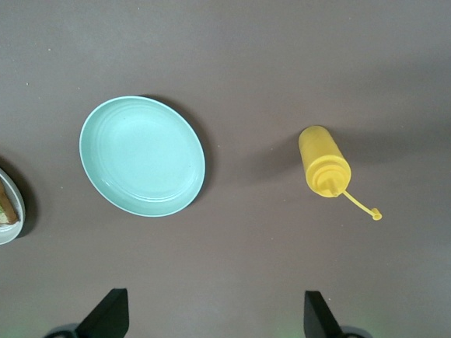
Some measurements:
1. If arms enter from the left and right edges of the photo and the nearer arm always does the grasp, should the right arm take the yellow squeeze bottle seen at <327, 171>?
yes
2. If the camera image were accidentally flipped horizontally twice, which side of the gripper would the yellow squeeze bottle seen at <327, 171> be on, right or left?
right
